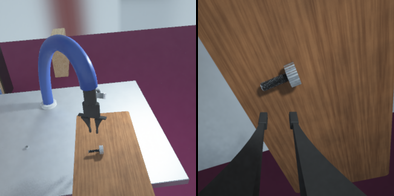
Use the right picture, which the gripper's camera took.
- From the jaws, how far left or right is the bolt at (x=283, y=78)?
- right: 1 centimetre
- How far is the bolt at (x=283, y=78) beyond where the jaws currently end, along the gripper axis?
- 9 centimetres
